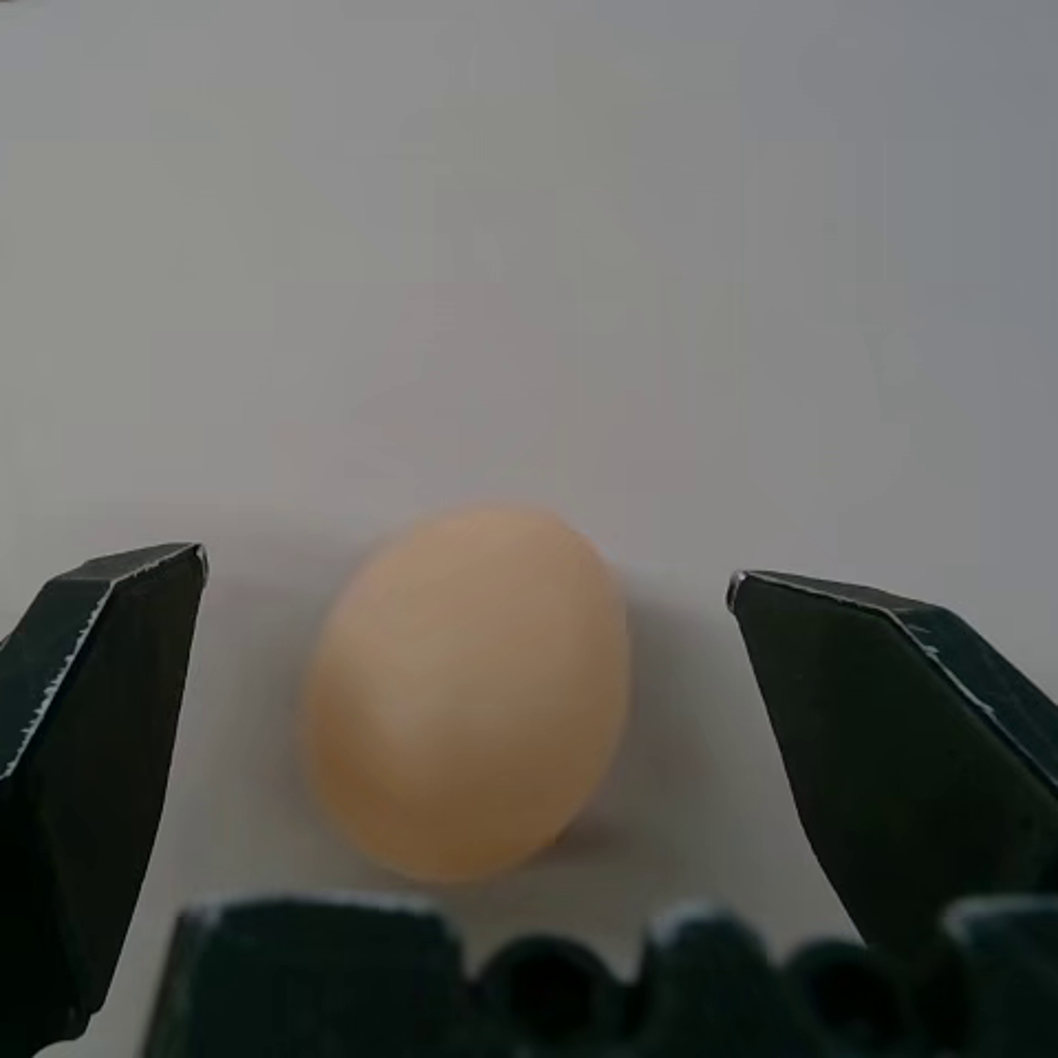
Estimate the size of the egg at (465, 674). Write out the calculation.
Actual size: about 4.5 cm
Endpoints: (465, 510), (465, 880)
Size in the image = 880 - 510 = 370 px
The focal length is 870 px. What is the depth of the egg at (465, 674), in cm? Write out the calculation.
Distance = focal length * actual size / size in the image = 870 * 4.5 / 370 = 10.6 cm
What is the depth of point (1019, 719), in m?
0.062
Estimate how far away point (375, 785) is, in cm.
10.2
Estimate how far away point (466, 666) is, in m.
0.100
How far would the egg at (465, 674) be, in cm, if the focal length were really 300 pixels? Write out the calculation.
Distance = focal length * actual size / size in the image = 300 * 4.5 / 370 = 3.6 cm
